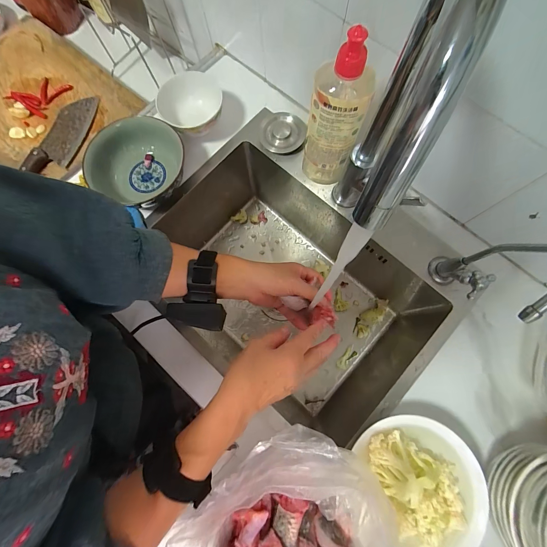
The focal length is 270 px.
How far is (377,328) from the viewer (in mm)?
606

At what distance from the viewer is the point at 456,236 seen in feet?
1.479

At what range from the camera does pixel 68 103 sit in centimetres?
60.3

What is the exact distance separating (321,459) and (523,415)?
31.6 cm

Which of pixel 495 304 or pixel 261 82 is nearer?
pixel 495 304

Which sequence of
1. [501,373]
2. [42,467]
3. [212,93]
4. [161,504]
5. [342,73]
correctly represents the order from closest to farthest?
[42,467], [161,504], [342,73], [501,373], [212,93]

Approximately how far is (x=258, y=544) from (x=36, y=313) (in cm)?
35.0

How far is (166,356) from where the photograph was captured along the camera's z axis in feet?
1.538

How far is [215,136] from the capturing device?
1.679 feet

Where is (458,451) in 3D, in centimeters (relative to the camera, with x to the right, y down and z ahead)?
(23.5, 22.6, 34.6)

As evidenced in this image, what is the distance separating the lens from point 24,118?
587mm

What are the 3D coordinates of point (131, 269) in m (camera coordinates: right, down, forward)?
(-0.160, -0.005, 0.307)

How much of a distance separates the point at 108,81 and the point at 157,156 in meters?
0.290

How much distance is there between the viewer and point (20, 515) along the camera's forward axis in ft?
0.577

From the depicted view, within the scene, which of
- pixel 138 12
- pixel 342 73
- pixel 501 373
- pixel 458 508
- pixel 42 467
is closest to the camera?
pixel 42 467

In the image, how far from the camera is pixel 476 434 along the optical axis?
38.9 cm

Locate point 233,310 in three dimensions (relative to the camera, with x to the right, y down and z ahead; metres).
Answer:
(-0.093, 0.085, 0.628)

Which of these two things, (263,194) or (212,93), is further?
(263,194)

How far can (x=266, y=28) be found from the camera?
503mm

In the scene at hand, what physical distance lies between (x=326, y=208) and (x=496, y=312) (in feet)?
1.047

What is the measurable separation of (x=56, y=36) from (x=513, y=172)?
953 millimetres

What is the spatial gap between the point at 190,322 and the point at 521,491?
1.392 feet
